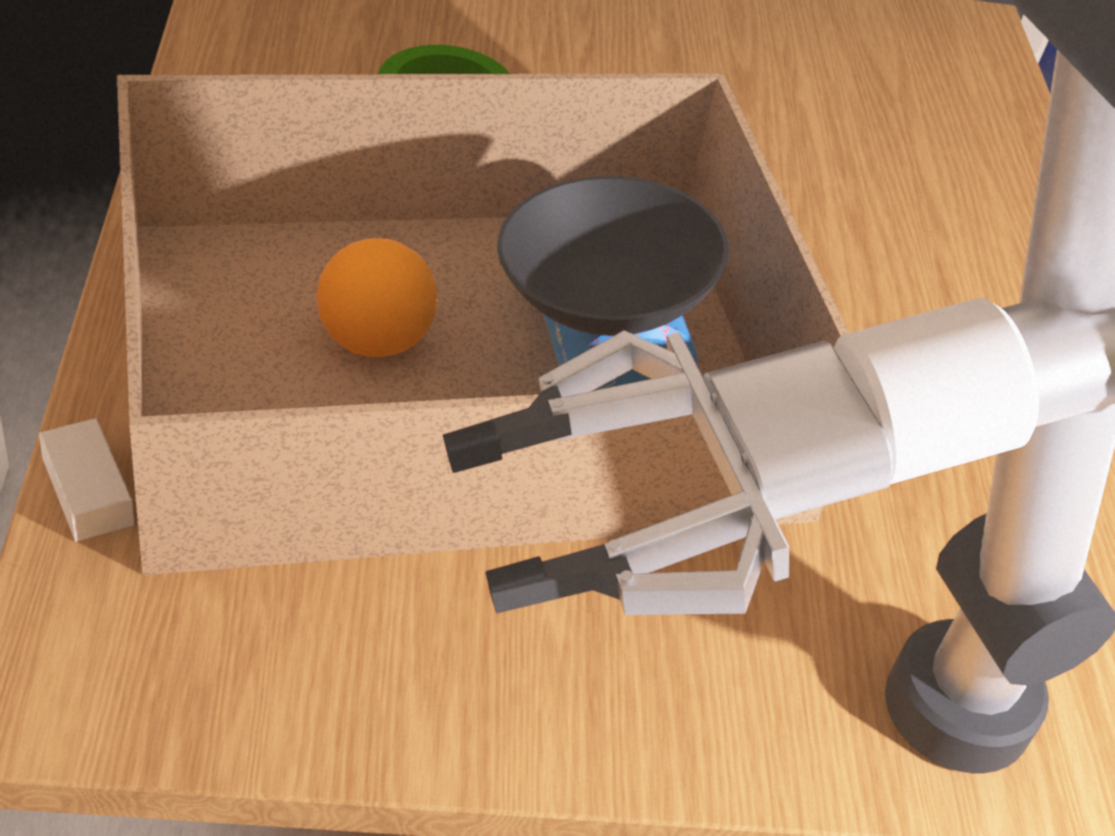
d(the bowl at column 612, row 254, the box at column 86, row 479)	33.9 centimeters
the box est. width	3.5 centimeters
